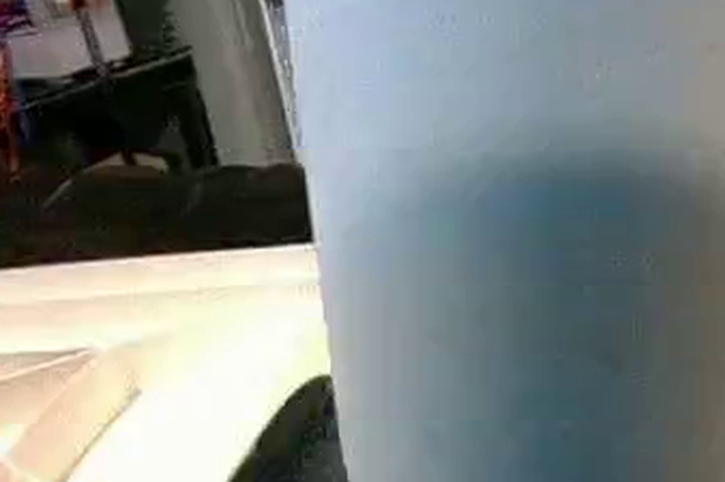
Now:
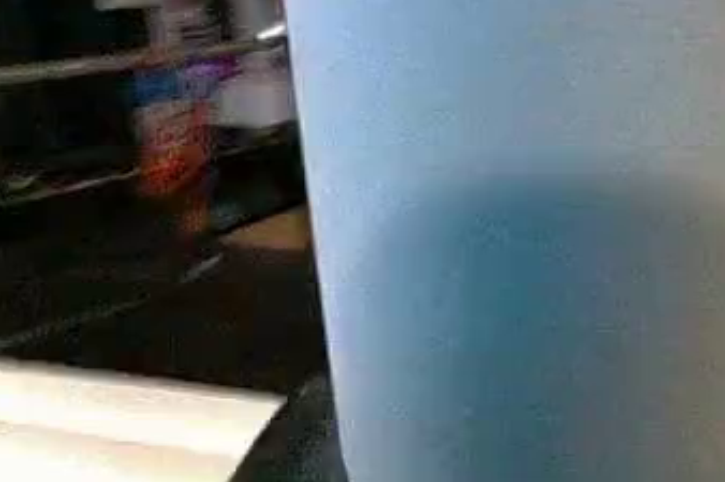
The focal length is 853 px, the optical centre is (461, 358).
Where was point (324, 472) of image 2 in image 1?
on the gripper
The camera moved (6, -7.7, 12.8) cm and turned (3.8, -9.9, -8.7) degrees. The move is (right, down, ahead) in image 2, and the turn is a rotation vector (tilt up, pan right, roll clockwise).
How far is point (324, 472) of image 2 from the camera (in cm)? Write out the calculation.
In image 1: it moves with the camera, so can't triangulate
Depth ≈ 7.1 cm
